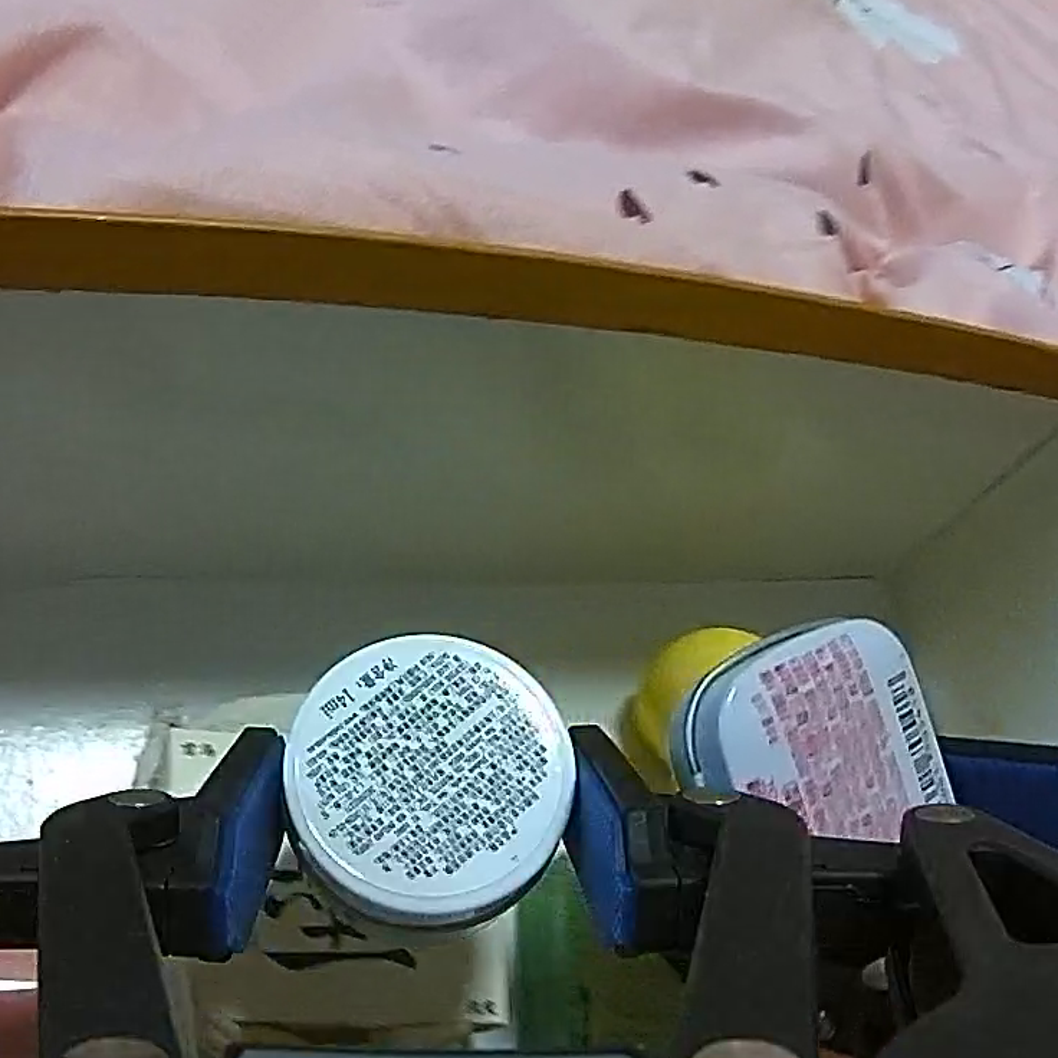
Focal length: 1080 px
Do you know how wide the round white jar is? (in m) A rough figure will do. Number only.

0.04

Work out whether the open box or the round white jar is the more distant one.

open box

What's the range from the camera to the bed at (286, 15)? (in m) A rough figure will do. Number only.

0.40

